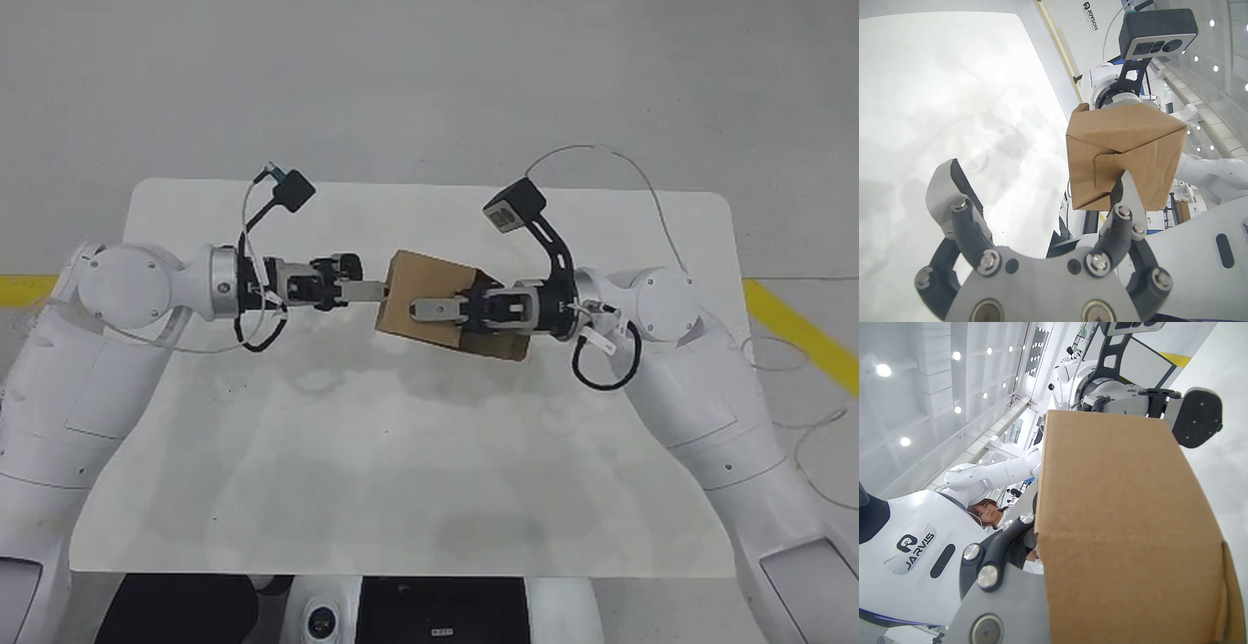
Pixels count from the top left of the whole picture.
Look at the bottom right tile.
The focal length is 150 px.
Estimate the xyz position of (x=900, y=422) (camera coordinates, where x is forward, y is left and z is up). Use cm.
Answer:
(325.0, 368.6, 124.4)

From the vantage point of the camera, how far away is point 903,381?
9.656 ft

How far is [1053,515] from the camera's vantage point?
0.186 ft

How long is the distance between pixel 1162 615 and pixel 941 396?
536.2 centimetres

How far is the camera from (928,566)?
263 millimetres

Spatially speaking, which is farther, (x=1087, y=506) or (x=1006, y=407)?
(x=1006, y=407)

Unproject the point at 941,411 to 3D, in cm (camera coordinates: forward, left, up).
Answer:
(400.7, 316.2, 180.1)

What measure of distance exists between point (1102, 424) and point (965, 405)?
5.61 metres

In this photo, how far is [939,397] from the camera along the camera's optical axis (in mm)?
3797

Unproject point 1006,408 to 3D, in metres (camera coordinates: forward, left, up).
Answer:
(6.379, 2.009, 2.907)

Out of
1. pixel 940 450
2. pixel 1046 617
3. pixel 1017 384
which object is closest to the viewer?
pixel 1046 617

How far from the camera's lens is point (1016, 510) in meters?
0.09

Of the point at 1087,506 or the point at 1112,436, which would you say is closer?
the point at 1087,506

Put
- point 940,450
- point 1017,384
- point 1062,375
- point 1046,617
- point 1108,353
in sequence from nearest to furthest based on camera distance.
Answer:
point 1046,617
point 1108,353
point 1062,375
point 940,450
point 1017,384

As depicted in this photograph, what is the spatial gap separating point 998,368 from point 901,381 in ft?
10.00

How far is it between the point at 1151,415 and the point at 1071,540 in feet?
0.61

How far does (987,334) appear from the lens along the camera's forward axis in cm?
389.4

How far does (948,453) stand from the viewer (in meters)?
4.63

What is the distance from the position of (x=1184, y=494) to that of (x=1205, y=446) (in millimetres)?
306

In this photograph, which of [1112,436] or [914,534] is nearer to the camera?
[1112,436]

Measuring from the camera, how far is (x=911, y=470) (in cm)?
374.1

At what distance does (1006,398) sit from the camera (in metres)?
6.13

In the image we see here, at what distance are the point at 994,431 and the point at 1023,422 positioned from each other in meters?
1.28
